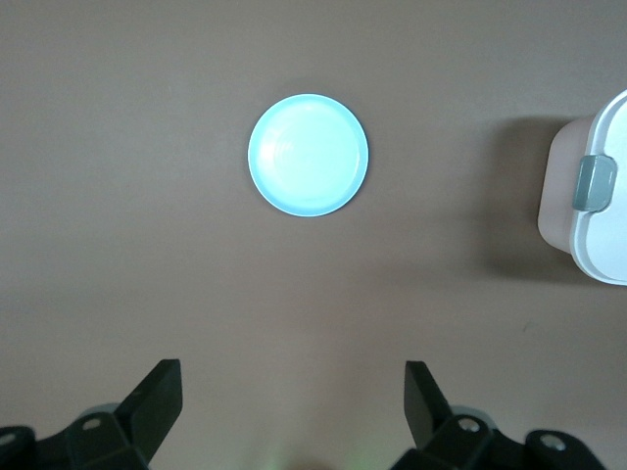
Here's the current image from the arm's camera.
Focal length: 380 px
1. How far away does the light blue plate at (308, 149) sit from the point where this was shot, in cm?
59.4 centimeters
2. What's the actual width across the light blue plate at (308, 149), in cm?
18.4 centimeters
